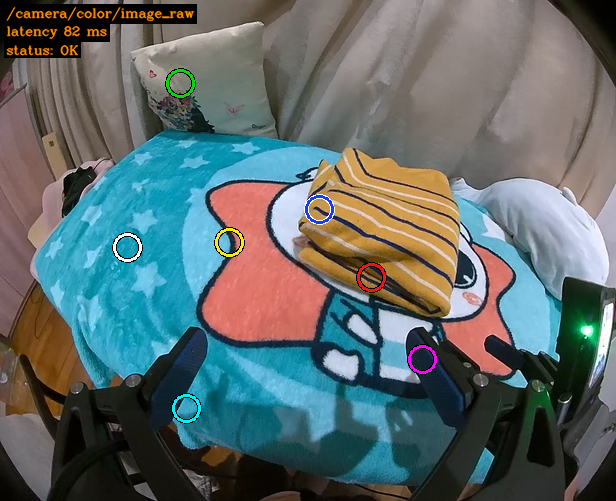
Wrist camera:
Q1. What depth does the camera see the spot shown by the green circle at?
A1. About 12.8 inches

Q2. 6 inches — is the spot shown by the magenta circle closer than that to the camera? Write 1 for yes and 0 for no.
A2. 1

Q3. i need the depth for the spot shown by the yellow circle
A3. About 11.8 inches

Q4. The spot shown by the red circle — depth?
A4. About 10.8 inches

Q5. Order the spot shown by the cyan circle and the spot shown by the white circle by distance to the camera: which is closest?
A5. The spot shown by the cyan circle

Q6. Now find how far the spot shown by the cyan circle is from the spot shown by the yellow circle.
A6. About 8.2 inches

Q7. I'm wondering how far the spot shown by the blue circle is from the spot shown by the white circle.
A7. About 11.0 inches

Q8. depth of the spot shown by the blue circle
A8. About 9.9 inches

